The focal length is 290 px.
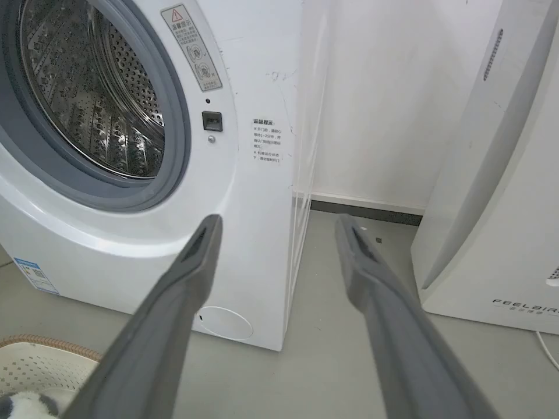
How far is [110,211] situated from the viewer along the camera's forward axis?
18.19 inches

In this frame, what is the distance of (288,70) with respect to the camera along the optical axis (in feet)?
0.852

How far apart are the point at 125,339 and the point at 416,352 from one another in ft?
0.214

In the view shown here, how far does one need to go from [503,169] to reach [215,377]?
640 millimetres

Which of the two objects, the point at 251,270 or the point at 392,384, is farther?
the point at 251,270

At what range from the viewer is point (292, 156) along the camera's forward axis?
31.0cm

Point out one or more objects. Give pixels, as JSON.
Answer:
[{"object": "plush toy", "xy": [22, 406]}]

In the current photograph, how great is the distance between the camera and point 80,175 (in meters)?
0.485

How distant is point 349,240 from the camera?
9.8 cm

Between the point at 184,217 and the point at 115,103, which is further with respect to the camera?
the point at 115,103

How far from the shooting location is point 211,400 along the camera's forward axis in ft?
1.731

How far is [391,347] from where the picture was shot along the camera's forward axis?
0.224ft

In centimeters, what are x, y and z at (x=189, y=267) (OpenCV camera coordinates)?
(-2.7, 1.7, 8.4)

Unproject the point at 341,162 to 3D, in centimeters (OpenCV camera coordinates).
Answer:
(18.4, -14.2, 85.6)

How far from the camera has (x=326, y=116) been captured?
0.785 metres

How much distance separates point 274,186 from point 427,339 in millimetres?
280

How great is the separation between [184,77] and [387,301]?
0.311m

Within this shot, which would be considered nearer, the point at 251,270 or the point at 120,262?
the point at 251,270
